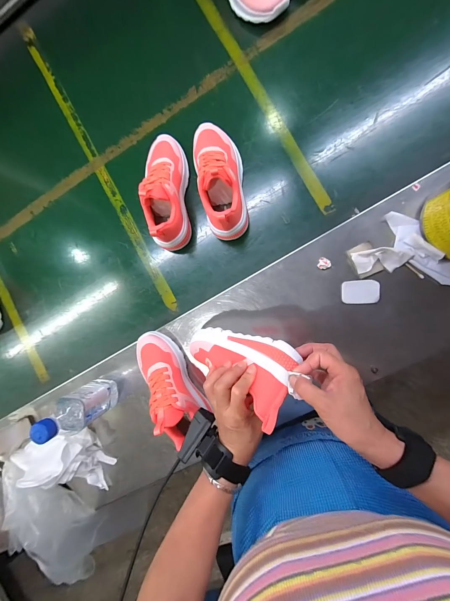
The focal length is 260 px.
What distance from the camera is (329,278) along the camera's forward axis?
0.453 meters

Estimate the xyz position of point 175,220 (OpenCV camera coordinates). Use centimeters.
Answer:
(-8.8, -14.4, 45.8)

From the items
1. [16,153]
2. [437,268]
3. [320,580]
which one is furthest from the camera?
[16,153]

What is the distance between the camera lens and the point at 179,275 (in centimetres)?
52.6

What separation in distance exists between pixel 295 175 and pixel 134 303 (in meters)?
0.414

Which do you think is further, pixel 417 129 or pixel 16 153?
pixel 16 153

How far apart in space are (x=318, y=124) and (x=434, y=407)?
1183mm

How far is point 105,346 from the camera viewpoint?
0.554 meters

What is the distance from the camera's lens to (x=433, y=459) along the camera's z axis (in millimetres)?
243

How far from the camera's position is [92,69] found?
72.6cm

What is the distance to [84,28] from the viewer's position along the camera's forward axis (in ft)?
2.200

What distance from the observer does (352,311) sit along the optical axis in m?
0.449

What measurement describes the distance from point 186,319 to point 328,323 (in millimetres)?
265

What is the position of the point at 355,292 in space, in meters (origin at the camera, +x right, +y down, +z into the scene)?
(0.226, -0.014, 0.444)

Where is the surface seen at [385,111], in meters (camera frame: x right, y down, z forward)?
(0.281, -0.330, 0.447)

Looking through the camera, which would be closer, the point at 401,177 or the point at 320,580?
the point at 320,580

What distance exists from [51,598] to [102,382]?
1873mm

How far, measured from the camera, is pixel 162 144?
18.96 inches

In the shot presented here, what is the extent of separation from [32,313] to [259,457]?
57.3 centimetres

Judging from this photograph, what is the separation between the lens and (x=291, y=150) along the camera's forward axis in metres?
0.488

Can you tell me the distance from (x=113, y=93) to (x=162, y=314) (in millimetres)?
752

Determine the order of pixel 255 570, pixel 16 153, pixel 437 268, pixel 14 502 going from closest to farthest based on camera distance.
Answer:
pixel 255 570, pixel 437 268, pixel 14 502, pixel 16 153

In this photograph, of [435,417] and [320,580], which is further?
[435,417]
